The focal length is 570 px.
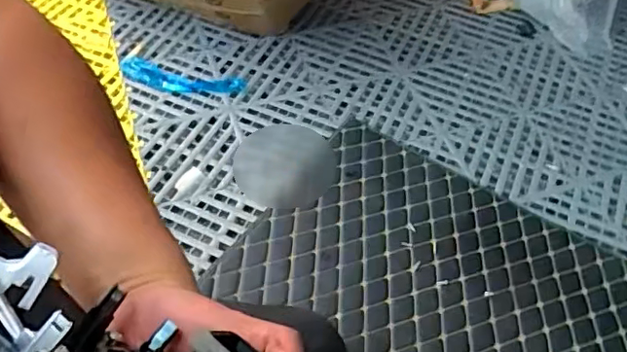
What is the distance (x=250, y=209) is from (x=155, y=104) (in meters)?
0.35

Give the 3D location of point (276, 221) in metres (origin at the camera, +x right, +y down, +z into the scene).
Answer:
(-0.066, 0.082, 1.042)

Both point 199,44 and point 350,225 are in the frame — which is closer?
point 350,225

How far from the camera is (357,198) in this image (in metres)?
1.07

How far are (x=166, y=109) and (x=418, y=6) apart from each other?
71.1cm

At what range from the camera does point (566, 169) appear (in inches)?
45.97

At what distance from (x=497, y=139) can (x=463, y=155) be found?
8.4cm

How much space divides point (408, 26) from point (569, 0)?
0.38 meters

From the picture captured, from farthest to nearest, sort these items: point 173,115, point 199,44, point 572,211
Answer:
1. point 199,44
2. point 173,115
3. point 572,211

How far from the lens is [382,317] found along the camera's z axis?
0.93 metres

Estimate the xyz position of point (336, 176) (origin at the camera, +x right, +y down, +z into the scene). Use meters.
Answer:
(0.045, 0.001, 1.120)

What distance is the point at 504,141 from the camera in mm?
1203

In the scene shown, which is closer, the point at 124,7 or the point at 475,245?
the point at 475,245

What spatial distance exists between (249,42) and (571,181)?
2.575ft

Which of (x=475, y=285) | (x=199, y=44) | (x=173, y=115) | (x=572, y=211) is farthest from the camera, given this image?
(x=199, y=44)

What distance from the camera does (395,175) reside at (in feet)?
3.68

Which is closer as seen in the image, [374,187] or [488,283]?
[488,283]

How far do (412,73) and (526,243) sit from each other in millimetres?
491

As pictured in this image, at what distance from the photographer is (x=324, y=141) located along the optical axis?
118.0 cm

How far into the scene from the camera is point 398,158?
115.4cm

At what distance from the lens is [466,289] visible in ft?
3.15

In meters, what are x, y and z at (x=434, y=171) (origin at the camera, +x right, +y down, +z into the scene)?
(0.242, -0.009, 1.142)

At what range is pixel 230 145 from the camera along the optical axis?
1.17 meters
